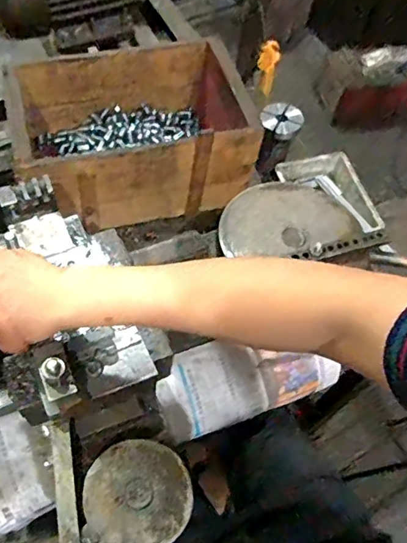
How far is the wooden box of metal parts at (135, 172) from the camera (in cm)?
77.1
